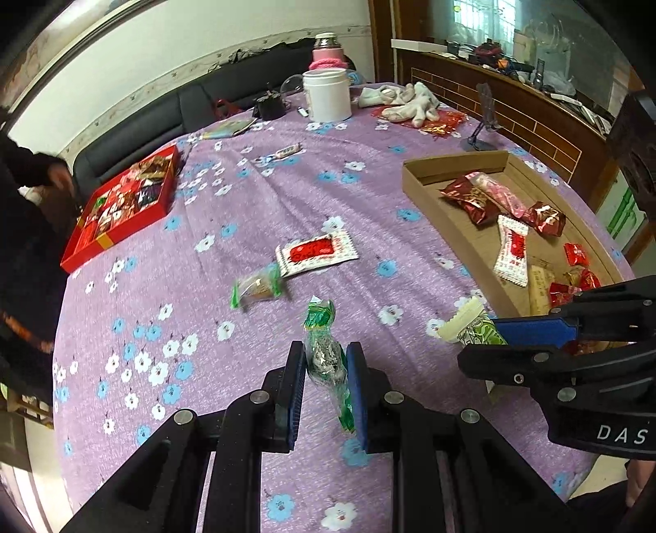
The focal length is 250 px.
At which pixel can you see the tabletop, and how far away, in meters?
[245, 189], 0.318 meters

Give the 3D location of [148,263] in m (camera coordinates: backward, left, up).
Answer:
(-0.275, 0.232, 0.024)

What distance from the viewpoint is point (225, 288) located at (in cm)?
23.7

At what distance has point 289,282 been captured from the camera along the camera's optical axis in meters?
0.231

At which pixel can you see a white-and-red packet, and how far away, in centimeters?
(315, 252), 23.4 centimeters

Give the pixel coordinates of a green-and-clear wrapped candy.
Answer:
[323, 349]

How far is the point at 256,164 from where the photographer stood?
13.95 inches

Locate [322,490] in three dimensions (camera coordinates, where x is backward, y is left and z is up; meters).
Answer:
(-0.131, 0.001, -0.146)

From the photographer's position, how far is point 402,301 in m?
0.207

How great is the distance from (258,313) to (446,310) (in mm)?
165

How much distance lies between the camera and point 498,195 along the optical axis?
0.800 ft

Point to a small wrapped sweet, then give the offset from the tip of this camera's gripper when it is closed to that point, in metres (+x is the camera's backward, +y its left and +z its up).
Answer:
(283, 153), offset (-0.226, 0.063, 0.237)

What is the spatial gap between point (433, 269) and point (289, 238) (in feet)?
0.486

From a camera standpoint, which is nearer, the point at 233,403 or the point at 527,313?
the point at 233,403

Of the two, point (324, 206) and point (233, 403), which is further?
point (324, 206)

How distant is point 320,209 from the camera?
27.8cm

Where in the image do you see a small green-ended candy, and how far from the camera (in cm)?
(256, 284), 21.1 cm

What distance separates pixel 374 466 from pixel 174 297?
9.77 inches

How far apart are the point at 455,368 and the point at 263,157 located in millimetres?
395

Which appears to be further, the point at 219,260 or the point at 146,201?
the point at 146,201

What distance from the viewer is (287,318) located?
8.35 inches

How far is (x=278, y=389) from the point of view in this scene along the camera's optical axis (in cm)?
8.6
